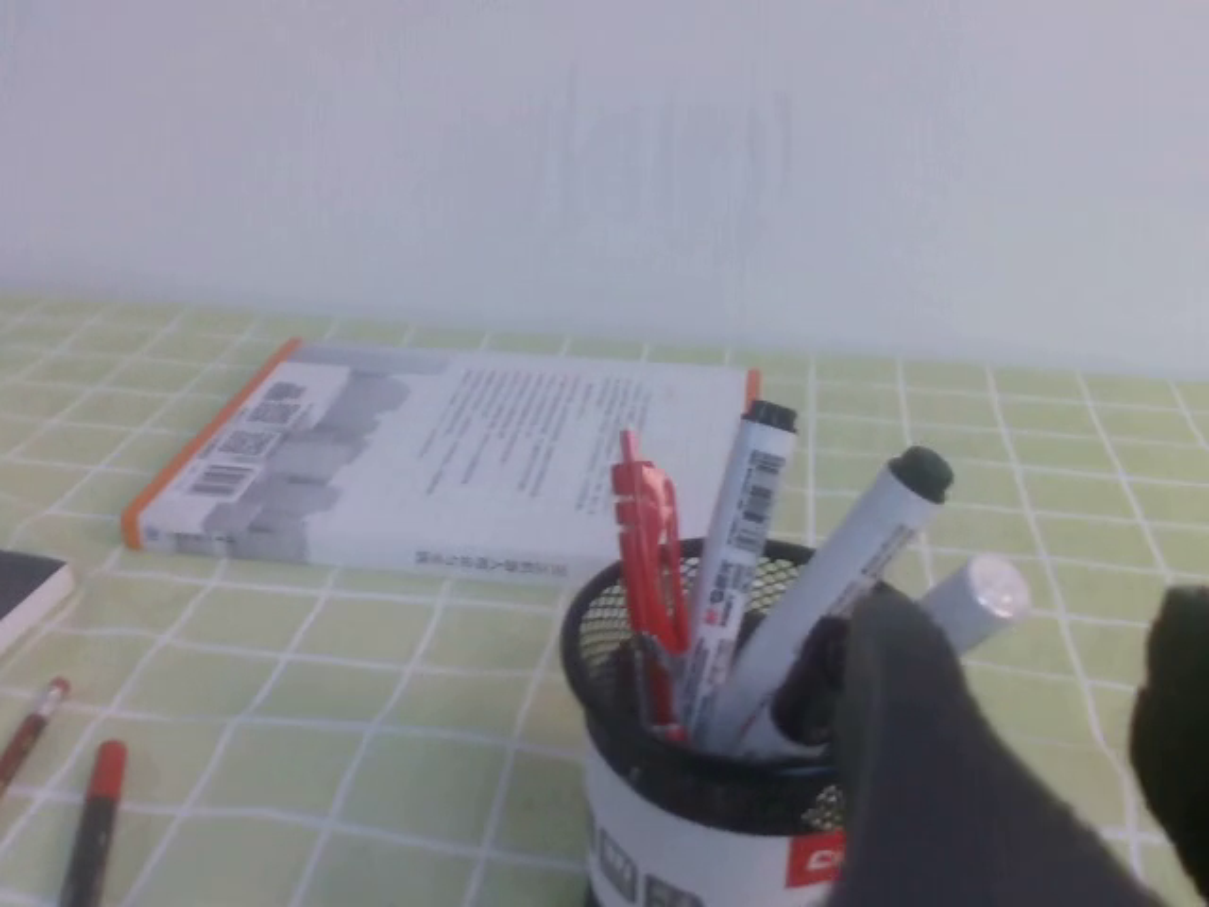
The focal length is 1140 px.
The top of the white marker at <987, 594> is 5.3 inches above the table.
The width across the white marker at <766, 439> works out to 0.6 inches.
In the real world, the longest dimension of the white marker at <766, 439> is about 3.3 inches.
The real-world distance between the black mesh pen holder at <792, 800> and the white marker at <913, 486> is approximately 3.1 inches.
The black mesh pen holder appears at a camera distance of 9.5 inches.
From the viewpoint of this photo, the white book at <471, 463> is 20.4 inches away.
